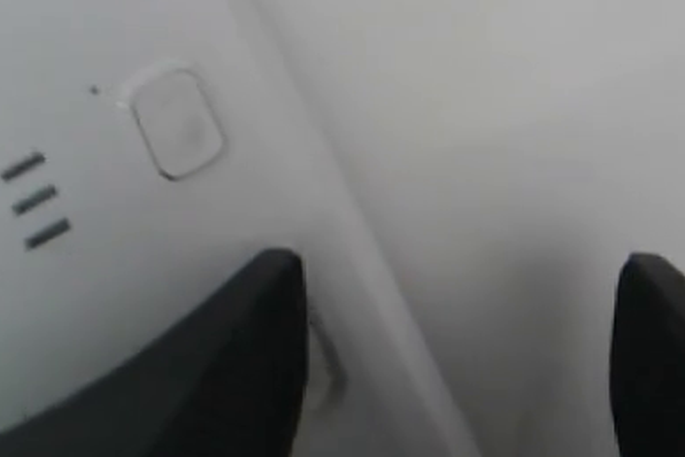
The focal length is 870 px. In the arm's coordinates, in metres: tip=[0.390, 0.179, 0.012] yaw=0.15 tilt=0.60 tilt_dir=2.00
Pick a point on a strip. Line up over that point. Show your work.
Strip: pixel (52, 232)
Going straight down, the gripper lands at: (483, 352)
Error right in the image ~ -0.063 m
Error up in the image ~ 0.018 m
Image right, in the arm's axes = (cos(yaw), sin(yaw)) = (cos(0.15), sin(0.15)) = (0.989, 0.149)
Image up, in the arm's axes = (-sin(yaw), cos(yaw)) = (-0.149, 0.989)
Move = error right * image right + error up * image up = -0.063 * (0.989, 0.149) + 0.018 * (-0.149, 0.989) = (-0.065, 0.008) m
Goal = tip + move = (0.390, 0.179) + (-0.065, 0.008) = (0.325, 0.187) m
Distance to move = sqrt((-0.065)**2 + 0.008**2) = 0.065 m
Lined up already (within 0.02 m)? 0.065 >= 0.02, so no
